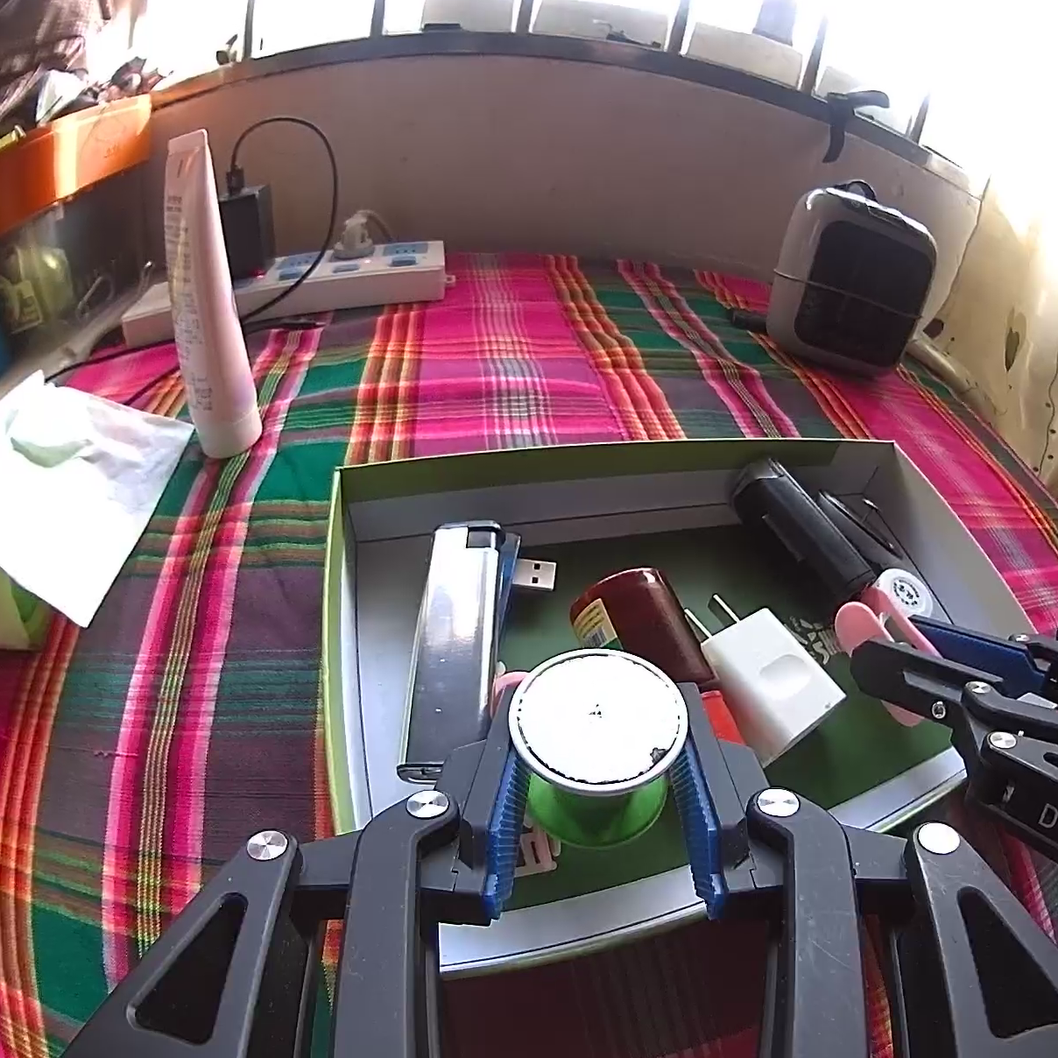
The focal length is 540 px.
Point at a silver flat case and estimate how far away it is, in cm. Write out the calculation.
Location: (452, 640)
Edges: (414, 644), (497, 659)
Size in pixels = √((497 - 414)² + (659 - 644)²) = 84 px
True size ≈ 2.2 cm
Depth = focal length · true size / size in pixels = 540 · 2.2 / 84 = 14.1 cm
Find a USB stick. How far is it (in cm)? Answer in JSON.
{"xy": [535, 574], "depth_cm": 17.6}
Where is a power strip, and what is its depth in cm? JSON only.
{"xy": [334, 278], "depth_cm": 29.7}
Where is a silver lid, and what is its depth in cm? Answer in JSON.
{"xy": [592, 737], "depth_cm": 9.8}
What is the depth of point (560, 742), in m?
0.10
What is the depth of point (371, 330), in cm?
29.1
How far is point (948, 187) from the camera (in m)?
0.41
